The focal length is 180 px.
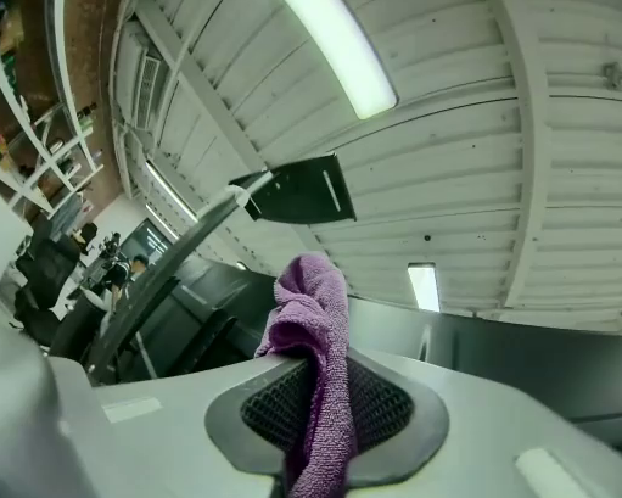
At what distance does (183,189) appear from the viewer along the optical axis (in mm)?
2808

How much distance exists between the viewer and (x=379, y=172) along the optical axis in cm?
125.7

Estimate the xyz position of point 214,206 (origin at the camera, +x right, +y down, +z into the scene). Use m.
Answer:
(-0.129, -0.057, 0.234)

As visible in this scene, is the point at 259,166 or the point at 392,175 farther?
the point at 259,166

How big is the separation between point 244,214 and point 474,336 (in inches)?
111.99

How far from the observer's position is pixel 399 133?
985 millimetres

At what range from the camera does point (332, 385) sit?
3.50 inches

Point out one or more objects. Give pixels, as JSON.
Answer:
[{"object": "screen", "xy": [525, 353]}, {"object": "cloth", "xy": [312, 315]}]

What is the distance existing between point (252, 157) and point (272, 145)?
0.737 feet

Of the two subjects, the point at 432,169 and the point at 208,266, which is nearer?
the point at 208,266

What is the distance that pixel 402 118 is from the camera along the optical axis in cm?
91.1

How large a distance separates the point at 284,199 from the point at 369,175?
1.201 metres

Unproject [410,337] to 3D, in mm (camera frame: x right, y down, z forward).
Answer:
(98, 88, 155)

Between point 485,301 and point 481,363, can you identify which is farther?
point 485,301

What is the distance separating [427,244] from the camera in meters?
1.458

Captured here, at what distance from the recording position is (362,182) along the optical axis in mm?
1394

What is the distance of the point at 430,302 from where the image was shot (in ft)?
4.452

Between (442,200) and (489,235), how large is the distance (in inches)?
20.06
